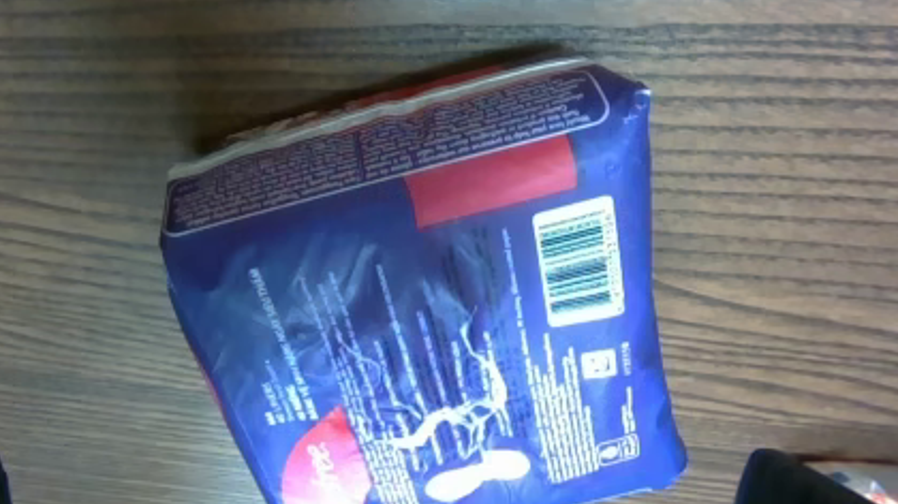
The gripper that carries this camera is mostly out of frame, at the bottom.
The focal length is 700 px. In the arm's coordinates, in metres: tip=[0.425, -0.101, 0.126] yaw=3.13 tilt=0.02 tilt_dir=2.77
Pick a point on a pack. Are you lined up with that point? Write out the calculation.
Pack: at (405, 240)
Where the gripper would land: (346, 246)
Error right in the picture ≈ 0.013 m
Error up in the picture ≈ 0.001 m
Picture right, in the arm's axes = (cos(yaw), sin(yaw)) = (cos(3.13), sin(3.13)) = (-1.000, 0.012)
Picture up, in the arm's axes = (-sin(yaw), cos(yaw)) = (-0.012, -1.000)
Move = error right × picture right + error up × picture up = 0.013 × (-1.000, 0.012) + 0.001 × (-0.012, -1.000) = (-0.013, -0.001) m
New position = tip + move = (0.425, -0.101) + (-0.013, -0.001) = (0.412, -0.102) m
Distance to move = √((-0.013)² + (-0.001)²) = 0.013 m
Lined up (within 0.02 m)? 0.013 < 0.02, so yes
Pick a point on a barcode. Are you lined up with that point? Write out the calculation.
Barcode: at (576, 229)
Where the gripper would land: (346, 246)
Error right in the picture ≈ 0.053 m
Error up in the picture ≈ 0.004 m
Picture right, in the arm's axes = (cos(yaw), sin(yaw)) = (cos(3.13), sin(3.13)) = (-1.000, 0.012)
Picture up, in the arm's axes = (-sin(yaw), cos(yaw)) = (-0.012, -1.000)
Move = error right × picture right + error up × picture up = 0.053 × (-1.000, 0.012) + 0.004 × (-0.012, -1.000) = (-0.053, -0.003) m
New position = tip + move = (0.425, -0.101) + (-0.053, -0.003) = (0.372, -0.104) m
Distance to move = √((-0.053)² + (-0.003)²) = 0.053 m
Lined up (within 0.02 m)? 0.053 ≥ 0.02, so no
